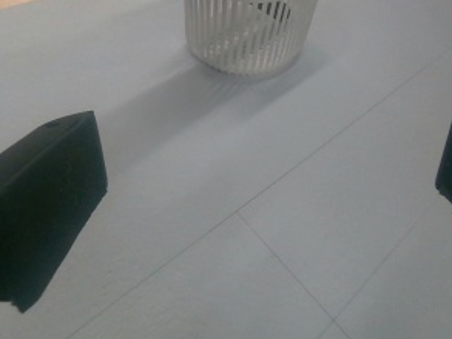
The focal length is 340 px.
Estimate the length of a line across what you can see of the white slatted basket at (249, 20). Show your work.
Actual size ≈ 11.0 cm
Opposite edges: (185, 22), (310, 22)
Size in pixels = 310 − 185 = 125 px
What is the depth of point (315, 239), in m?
0.23
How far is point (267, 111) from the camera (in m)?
0.29
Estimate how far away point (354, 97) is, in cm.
31.9
